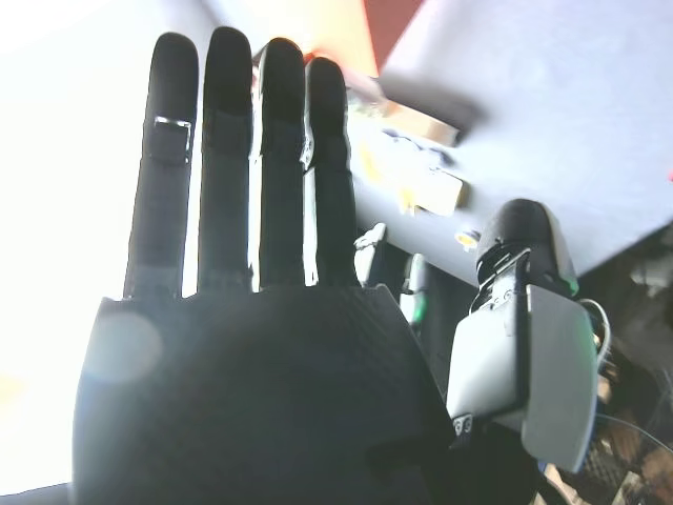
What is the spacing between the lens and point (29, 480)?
51.8 cm
